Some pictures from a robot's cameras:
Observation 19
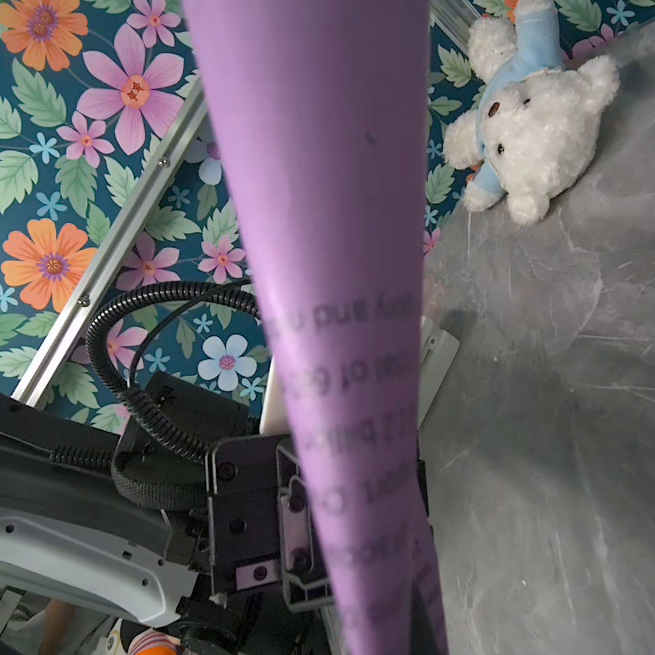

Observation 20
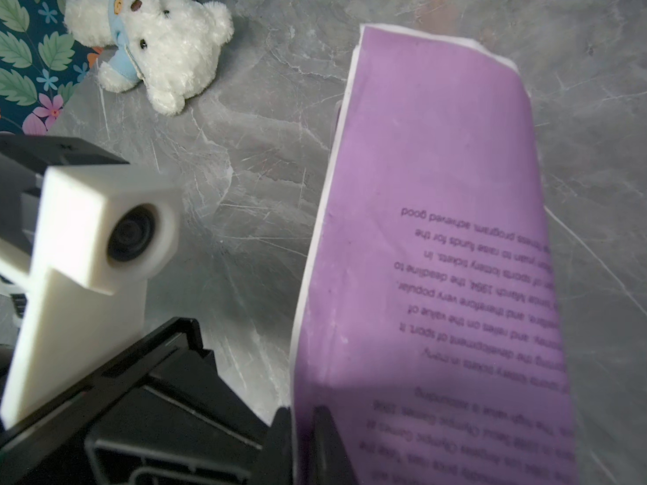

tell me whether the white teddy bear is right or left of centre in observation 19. right
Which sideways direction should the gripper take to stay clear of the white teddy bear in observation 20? right
